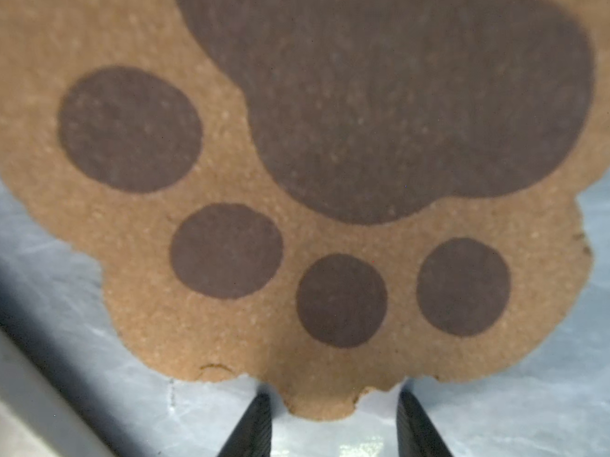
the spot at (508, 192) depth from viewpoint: 2in
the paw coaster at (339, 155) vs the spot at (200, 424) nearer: the paw coaster at (339, 155)
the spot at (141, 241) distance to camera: 3in
